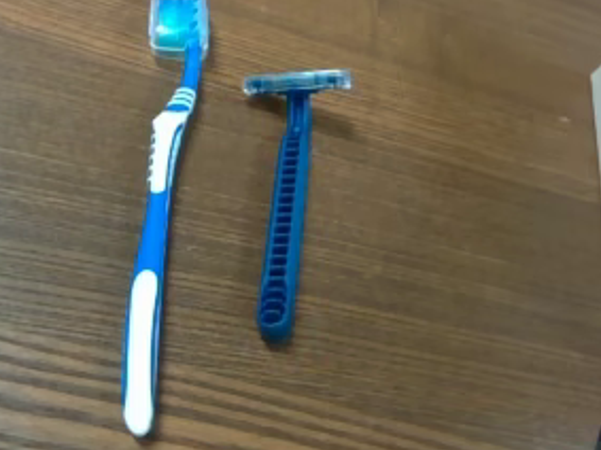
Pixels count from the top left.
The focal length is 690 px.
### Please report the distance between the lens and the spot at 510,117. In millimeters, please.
335

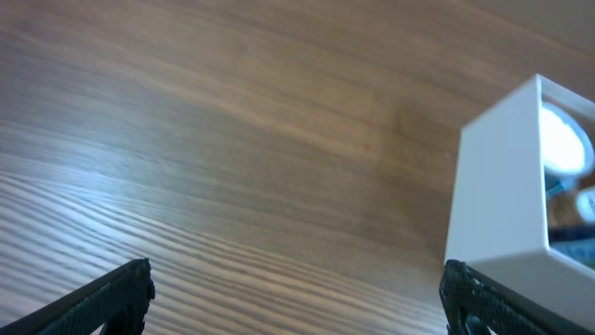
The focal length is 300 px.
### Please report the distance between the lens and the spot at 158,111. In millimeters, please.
291

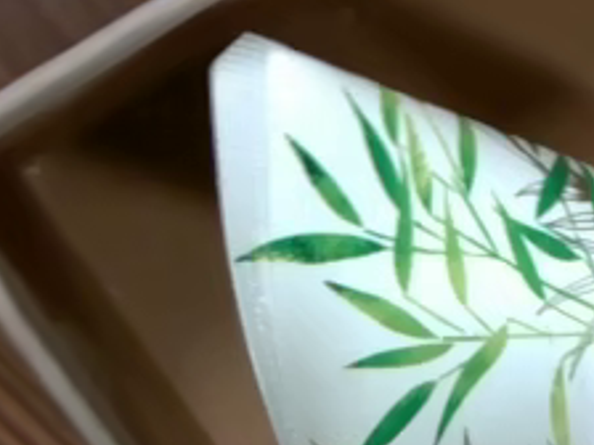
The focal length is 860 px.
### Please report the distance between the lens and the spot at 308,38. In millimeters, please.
196

